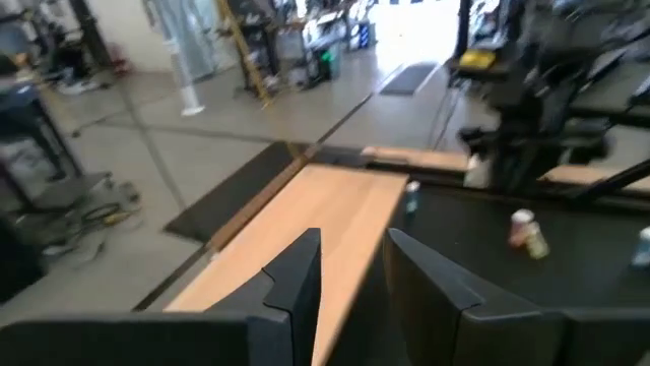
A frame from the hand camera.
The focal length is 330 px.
Could you estimate how much farther the point at 384,25 is from the camera than the point at 37,130? No need to be exact.

I'd say 3.2 m.

Tell me if the point at 129,24 is beyond 10 m from the camera.

no

Could you work out the distance between the point at 543,65 and the point at 16,193? No need to be exact.

Best guess: 3.1 m.

distance camera the point at 543,65
No need to be exact.

Roughly 0.4 m.

Say the depth of the point at 121,248. No need to be exact.

It's 2.1 m away.

how far away is the point at 16,193 from the camera in this shot
No need to be exact.

Approximately 2.3 m.

Checking: how far is the point at 532,100 from my camera right now? No need to be exact.

Roughly 0.4 m.

Could you tell me how far apart the point at 532,100 and the point at 129,24 really are? No need to be exact.

Close to 6.2 m.

